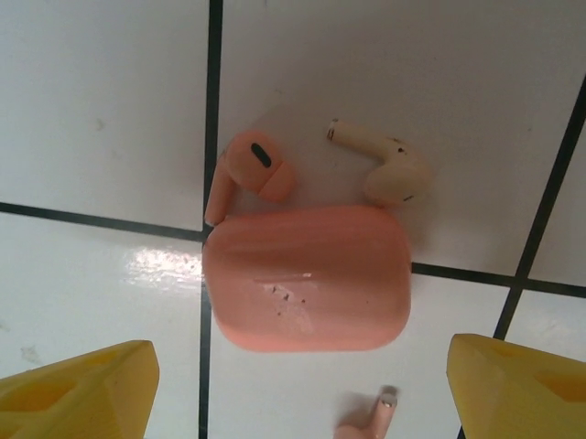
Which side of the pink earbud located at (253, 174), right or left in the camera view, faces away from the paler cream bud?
left
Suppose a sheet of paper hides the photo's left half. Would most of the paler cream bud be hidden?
no
